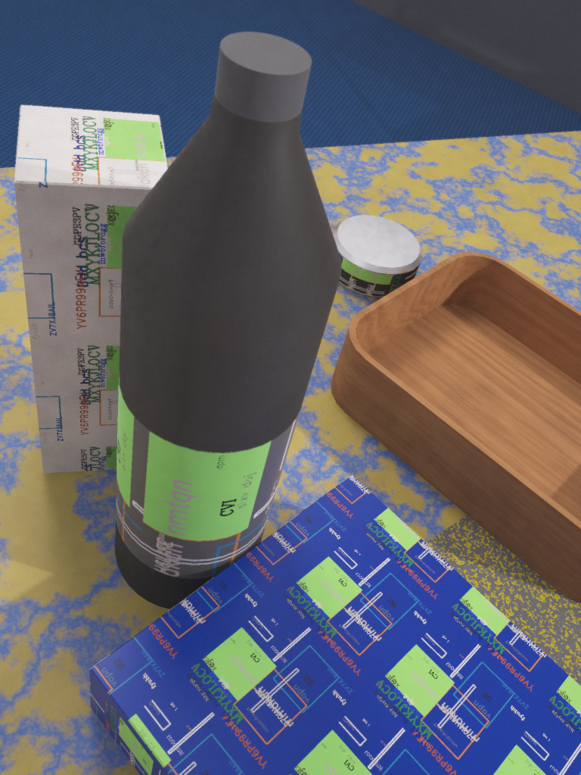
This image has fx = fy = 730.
Say which is more distant from the camera: the bottle located at (219, 326) or the box located at (79, 267).
(A) the bottle
(B) the box
B
0.2 metres: is the spot at pixel (506, 655) farther than that from the camera?
(A) No
(B) Yes
B
Report the point-to-point distance between the bottle located at (219, 326) and the box located at (79, 267).
(A) 0.128 metres
(B) 0.252 metres
A
Between the can located at (376, 254) and the spot at pixel (570, 100), what's the distance?
(A) 2.453 metres
(B) 13.398 metres
(C) 7.607 metres
(D) 4.320 metres
A
How far is the spot at pixel (53, 402) from me, looking through this camera?
(A) 0.898 metres
(B) 0.428 metres
(C) 1.883 metres
(D) 3.949 metres
B
Depth reading at the can located at (376, 254)?
(A) 0.155 metres
(B) 0.076 metres
(C) 0.649 metres
(D) 0.317 metres
C
What is the distance between the camera and the spot at pixel (358, 48)?
(A) 1.524 metres
(B) 2.721 metres
(C) 4.859 metres
(D) 0.854 metres
B
